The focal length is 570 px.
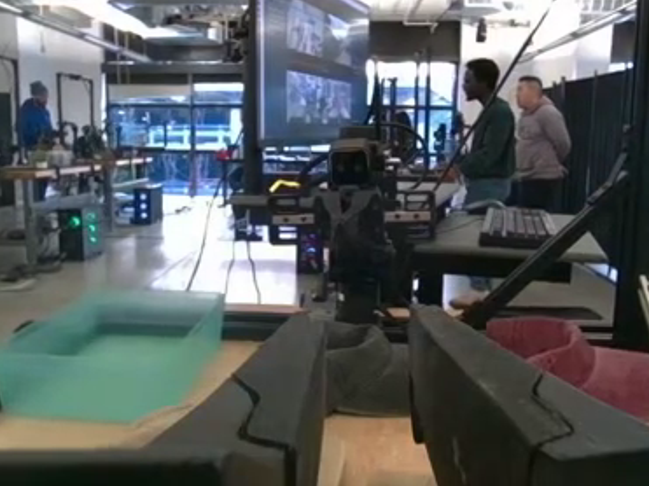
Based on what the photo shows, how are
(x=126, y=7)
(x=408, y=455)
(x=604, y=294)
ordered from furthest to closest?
(x=126, y=7)
(x=604, y=294)
(x=408, y=455)

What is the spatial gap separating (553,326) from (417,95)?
4767mm

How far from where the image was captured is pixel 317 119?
4.636 feet

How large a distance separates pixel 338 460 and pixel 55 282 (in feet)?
13.798

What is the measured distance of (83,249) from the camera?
489.3cm

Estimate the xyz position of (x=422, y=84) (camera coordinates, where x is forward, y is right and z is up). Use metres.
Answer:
(5.207, 0.900, 1.465)

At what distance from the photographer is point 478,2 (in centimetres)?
512.5

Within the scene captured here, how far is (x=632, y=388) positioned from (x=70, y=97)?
5930 millimetres

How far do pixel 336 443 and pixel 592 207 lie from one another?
449mm

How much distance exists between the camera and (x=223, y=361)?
2.277ft

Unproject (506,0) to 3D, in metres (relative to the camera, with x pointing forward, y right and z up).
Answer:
(5.089, 1.648, 2.202)

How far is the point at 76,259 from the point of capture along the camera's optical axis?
15.885 feet

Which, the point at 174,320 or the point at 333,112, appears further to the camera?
the point at 333,112

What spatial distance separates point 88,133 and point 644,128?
17.378 ft

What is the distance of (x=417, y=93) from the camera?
5181 mm

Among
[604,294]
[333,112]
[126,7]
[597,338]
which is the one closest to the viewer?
[597,338]

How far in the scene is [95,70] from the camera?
562.7 centimetres

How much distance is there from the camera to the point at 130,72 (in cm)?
554.2

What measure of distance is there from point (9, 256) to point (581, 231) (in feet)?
15.342

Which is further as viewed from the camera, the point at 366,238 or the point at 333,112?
the point at 333,112

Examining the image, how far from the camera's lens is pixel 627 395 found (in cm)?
57.7

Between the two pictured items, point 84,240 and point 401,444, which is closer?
point 401,444

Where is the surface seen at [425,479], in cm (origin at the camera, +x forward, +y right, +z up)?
(46.2, 8.1, -19.0)
